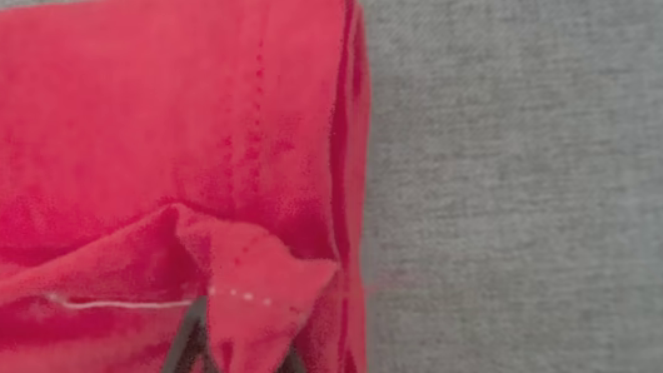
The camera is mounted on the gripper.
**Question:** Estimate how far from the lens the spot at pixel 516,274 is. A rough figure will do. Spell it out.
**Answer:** Eleven centimetres

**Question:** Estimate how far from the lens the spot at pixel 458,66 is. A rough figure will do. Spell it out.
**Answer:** Twelve centimetres

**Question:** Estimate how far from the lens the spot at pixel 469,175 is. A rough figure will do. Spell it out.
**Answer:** Twelve centimetres

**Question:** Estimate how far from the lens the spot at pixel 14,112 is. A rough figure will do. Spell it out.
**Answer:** Eleven centimetres

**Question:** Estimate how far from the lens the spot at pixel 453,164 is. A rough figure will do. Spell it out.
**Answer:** Twelve centimetres

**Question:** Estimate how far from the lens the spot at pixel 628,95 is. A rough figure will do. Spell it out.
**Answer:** Twelve centimetres

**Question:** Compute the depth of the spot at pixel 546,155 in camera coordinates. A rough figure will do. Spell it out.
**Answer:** Twelve centimetres

